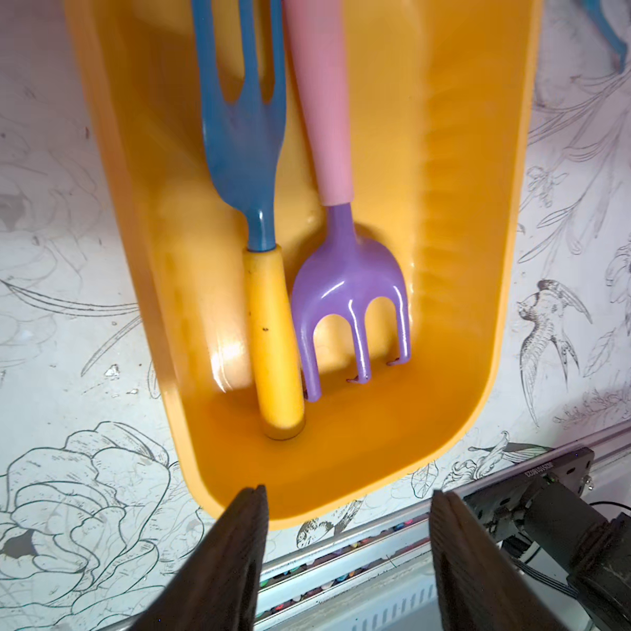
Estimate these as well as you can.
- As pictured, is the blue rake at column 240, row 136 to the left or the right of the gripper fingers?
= left
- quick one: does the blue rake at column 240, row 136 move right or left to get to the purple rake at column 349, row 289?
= right
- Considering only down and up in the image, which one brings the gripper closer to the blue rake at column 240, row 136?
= up
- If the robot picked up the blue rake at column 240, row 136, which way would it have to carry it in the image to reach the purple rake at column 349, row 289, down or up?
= down
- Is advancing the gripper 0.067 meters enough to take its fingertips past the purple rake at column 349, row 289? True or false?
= False
